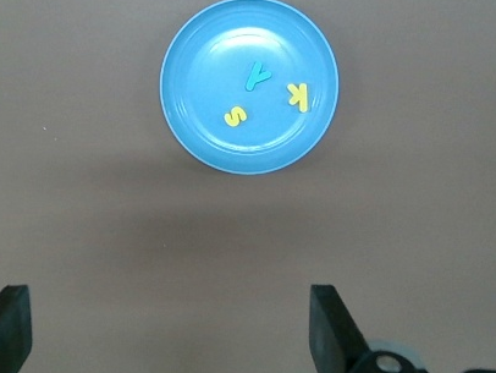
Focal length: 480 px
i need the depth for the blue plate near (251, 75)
about 539mm
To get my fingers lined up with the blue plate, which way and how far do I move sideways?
right: 66mm
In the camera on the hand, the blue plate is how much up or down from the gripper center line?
up: 76mm
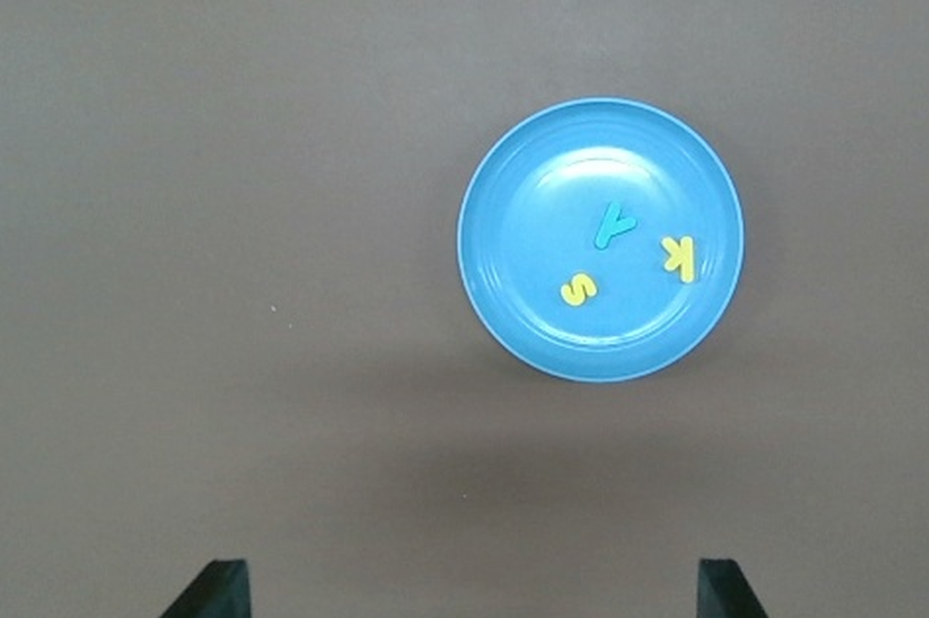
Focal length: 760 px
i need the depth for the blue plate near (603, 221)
about 539mm
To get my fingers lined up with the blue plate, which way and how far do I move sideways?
right: 66mm
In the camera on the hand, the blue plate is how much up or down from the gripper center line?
up: 77mm
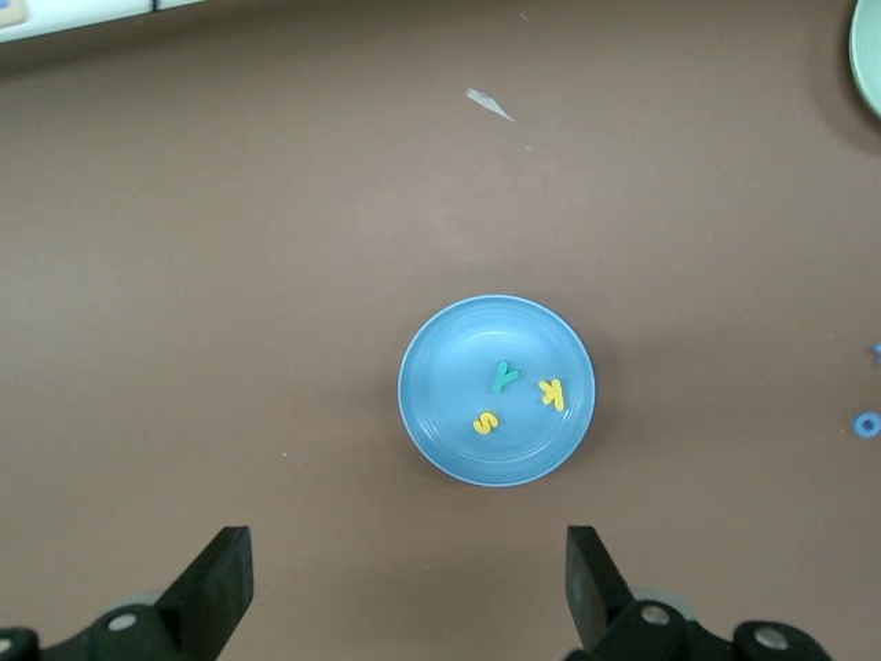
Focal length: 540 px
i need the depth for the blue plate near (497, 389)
about 551mm
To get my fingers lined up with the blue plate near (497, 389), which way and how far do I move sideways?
right: 64mm
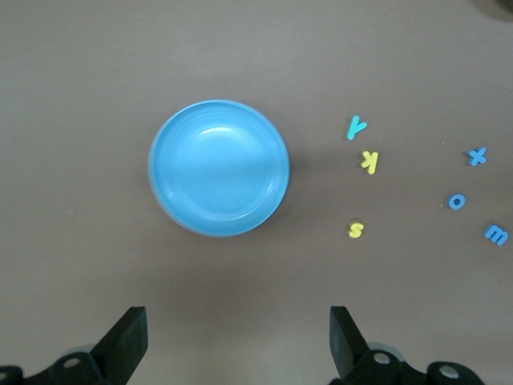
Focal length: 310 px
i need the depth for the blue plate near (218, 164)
about 458mm
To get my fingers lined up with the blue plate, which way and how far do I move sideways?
left: 50mm
